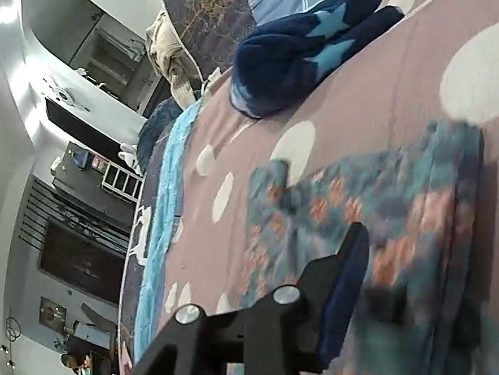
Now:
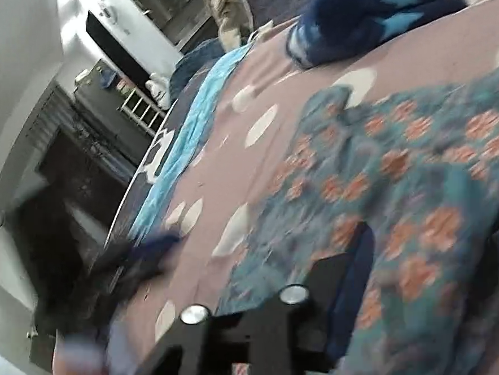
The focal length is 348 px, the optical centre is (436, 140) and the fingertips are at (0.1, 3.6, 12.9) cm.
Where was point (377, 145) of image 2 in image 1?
[325, 238]
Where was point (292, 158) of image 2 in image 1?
[249, 253]
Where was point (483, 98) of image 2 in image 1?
[422, 170]
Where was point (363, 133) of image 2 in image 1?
[308, 222]
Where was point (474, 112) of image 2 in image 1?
[414, 192]
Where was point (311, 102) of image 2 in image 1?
[253, 181]
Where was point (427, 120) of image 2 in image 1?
[357, 202]
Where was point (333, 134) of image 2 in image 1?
[280, 224]
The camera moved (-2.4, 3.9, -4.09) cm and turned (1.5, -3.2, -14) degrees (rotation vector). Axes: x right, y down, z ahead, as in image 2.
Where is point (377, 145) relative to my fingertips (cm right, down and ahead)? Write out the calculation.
Match in image 1: (325, 238)
Lens distortion: small
With the camera's turn undone = (325, 238) rotated by (-1.5, 3.2, 14) degrees = (324, 219)
Shift in y = 219 - 145 = 74 px
Pixels from centre = 219 - 140 = 79 px
Depth = (focal length * move down - pixels from centre * move ahead) / shift = (348 * 3.9 - 79 * (-4.09)) / 74 = (1357.2 - (-323.11)) / 74 = 1680.31 / 74 = 22.7 cm
Right of the camera = (x - centre x) * depth / focal length = (377 - 436) * 22.7 / 348 = -3.8 cm
Down from the camera = (y - centre y) * depth / focal length = (145 - 140) * 22.7 / 348 = 0.3 cm
From the fingertips = (right, down, depth) - fingertips = (-3.8, 0.3, 22.7) - (0.1, 3.6, 12.9) = (-3.9, -3.3, 9.8) cm
Between the fingers? no
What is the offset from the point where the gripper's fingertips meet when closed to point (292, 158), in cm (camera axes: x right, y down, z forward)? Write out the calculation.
Match in image 1: (249, 253)
Lens distortion: too large to triangulate
Estimated depth ≈ 27.3 cm
Right of the camera ≈ -12.0 cm
Down from the camera ≈ 1.5 cm
From the fingertips = (right, down, depth) - fingertips = (-12.0, 1.5, 27.3) - (0.1, 3.6, 12.9) = (-12.1, -2.1, 14.4) cm
Between the fingers? no
